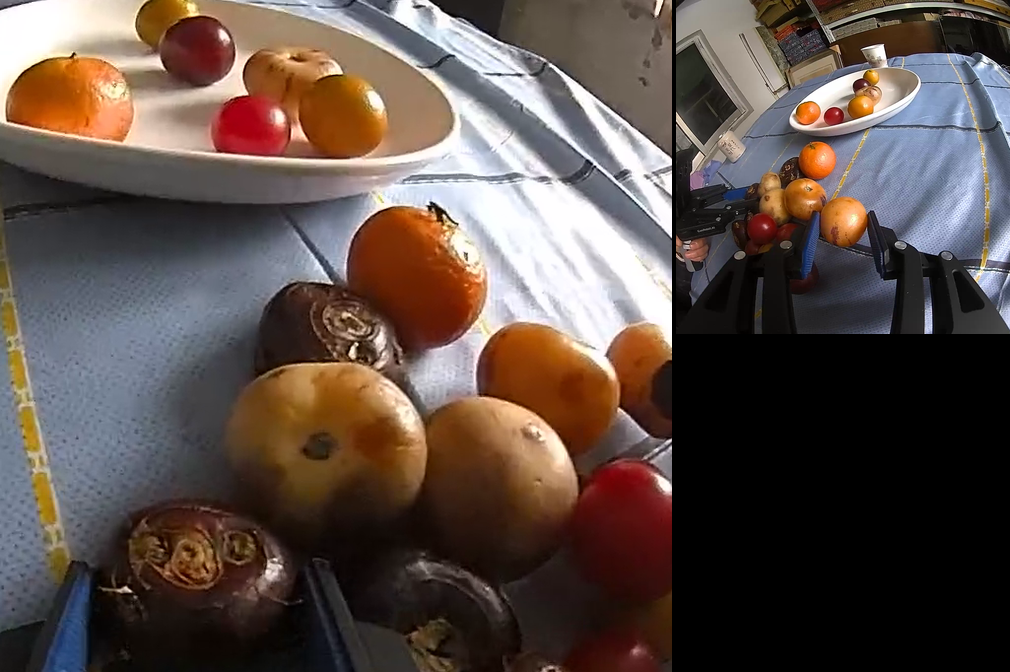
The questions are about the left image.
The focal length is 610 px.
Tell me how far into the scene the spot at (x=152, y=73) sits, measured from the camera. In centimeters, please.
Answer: 30.5cm
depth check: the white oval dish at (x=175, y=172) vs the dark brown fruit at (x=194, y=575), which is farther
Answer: the white oval dish
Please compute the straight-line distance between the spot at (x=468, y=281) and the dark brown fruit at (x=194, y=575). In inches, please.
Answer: 4.6in
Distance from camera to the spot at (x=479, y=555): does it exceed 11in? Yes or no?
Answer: no
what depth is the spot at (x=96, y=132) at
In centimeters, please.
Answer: 19.1cm
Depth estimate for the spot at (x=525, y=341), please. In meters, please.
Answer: 0.165m
